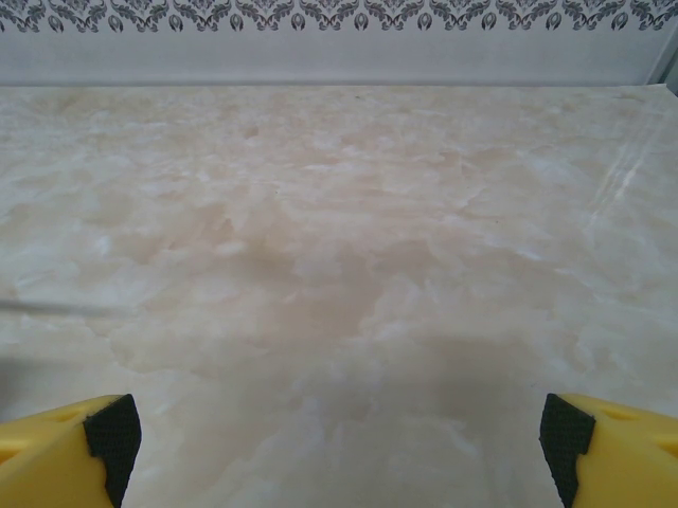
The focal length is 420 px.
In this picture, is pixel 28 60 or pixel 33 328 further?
pixel 28 60

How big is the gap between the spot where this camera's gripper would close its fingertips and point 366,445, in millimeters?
90

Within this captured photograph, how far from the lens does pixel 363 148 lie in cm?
32.1

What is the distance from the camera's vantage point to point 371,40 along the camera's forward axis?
0.402 metres

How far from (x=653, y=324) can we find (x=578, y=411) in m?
0.173

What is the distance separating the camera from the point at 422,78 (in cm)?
41.1

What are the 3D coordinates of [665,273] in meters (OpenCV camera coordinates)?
(0.184, 0.008, 0.233)

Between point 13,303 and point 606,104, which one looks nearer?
point 13,303

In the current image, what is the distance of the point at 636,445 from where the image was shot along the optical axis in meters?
0.066

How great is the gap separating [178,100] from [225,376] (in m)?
0.288

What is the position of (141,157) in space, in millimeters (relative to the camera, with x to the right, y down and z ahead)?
(-152, -78, 318)

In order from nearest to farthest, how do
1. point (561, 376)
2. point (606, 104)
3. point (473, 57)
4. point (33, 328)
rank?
point (561, 376)
point (33, 328)
point (606, 104)
point (473, 57)

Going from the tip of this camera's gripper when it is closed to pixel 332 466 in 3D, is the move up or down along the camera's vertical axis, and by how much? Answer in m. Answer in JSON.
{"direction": "down", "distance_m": 0.048}

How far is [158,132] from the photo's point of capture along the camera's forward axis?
0.341 metres

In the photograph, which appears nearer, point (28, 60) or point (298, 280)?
point (298, 280)

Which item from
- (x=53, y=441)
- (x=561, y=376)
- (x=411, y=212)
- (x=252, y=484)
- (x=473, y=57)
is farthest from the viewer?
(x=473, y=57)

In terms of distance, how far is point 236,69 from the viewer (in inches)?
16.70

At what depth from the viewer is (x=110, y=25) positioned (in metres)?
0.400

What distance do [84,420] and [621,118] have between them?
1.392 feet

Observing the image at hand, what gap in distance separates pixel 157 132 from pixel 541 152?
0.307 m

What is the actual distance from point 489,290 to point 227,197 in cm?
17.8

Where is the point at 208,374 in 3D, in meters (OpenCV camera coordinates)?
(-0.061, 0.054, 0.195)

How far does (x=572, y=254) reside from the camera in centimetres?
24.4

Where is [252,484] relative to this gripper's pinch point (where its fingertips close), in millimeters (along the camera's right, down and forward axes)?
(-35, 53, 69)

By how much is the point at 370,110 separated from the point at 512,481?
11.69 inches

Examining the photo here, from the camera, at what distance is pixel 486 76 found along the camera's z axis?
0.412 metres

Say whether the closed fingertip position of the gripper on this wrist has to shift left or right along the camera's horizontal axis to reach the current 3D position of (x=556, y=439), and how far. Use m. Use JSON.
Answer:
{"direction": "right", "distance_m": 0.046}
